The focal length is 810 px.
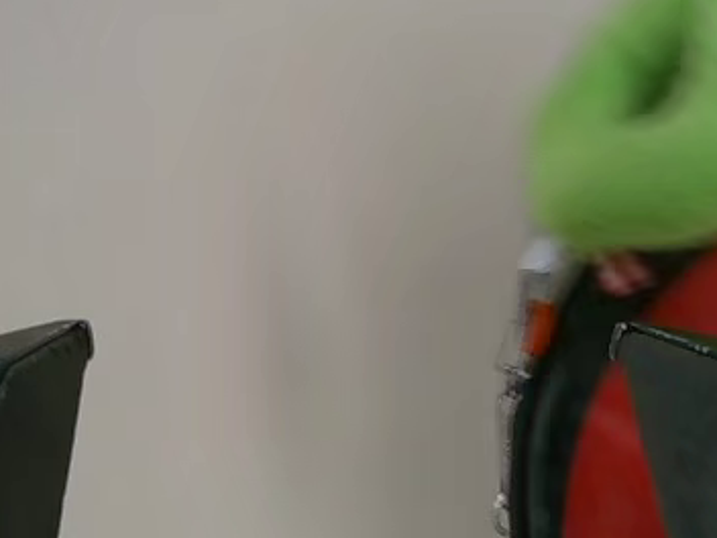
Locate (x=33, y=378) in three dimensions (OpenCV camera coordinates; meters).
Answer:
(-0.033, 0.011, 0.078)

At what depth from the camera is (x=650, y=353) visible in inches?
4.06

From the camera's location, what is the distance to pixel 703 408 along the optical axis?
0.293 ft

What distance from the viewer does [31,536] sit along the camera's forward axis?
7.6 cm

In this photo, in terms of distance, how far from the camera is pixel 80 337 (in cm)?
9.8

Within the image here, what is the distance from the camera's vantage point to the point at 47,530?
0.081m

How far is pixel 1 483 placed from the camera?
6.8 centimetres

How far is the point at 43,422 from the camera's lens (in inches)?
3.18

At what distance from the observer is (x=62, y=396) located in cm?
8.9

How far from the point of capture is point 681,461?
94 mm
